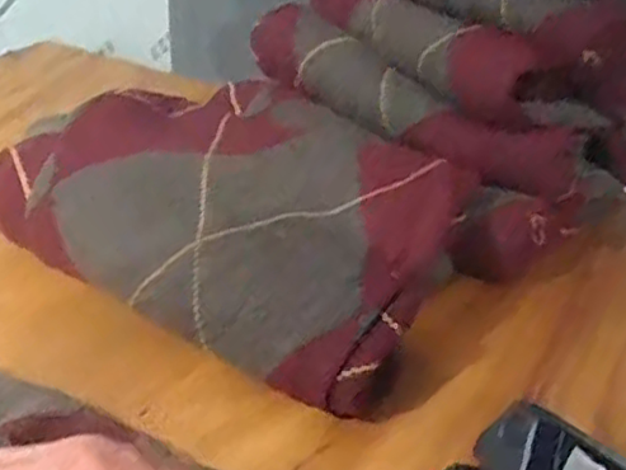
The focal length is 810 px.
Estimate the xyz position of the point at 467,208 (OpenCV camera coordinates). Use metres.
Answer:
(0.112, -0.019, 0.579)

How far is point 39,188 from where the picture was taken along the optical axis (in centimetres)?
58.3

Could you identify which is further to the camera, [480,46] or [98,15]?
[98,15]

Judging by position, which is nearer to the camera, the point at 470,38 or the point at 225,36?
the point at 470,38

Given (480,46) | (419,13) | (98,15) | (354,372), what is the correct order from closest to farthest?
(354,372), (480,46), (419,13), (98,15)

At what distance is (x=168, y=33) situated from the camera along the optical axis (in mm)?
1079

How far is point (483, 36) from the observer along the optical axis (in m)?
0.632

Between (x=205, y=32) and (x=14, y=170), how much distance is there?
62.2cm

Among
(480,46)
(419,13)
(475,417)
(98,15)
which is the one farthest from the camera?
(98,15)

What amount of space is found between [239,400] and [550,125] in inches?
12.16

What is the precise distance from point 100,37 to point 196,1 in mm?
144

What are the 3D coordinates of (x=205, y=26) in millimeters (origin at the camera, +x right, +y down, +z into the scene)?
(-155, -300, 1175)

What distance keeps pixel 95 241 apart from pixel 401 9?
343 mm

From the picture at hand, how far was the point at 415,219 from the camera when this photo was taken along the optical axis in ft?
1.899

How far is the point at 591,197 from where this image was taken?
25.74 inches

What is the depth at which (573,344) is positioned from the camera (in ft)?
1.961

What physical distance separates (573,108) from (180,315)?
1.040 ft

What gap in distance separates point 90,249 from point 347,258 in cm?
18.7

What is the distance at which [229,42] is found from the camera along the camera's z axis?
1231 millimetres

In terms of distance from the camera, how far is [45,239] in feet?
1.918

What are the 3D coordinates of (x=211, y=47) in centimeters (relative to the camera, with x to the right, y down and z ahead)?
(-14.7, -27.2, 118.7)

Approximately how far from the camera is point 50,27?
47.49 inches

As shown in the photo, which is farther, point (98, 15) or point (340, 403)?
point (98, 15)
